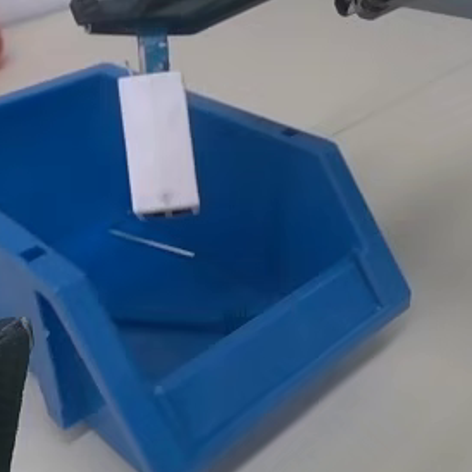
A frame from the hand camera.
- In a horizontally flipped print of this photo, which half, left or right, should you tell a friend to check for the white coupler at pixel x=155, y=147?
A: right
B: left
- A: right
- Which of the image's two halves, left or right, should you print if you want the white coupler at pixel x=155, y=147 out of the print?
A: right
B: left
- A: right
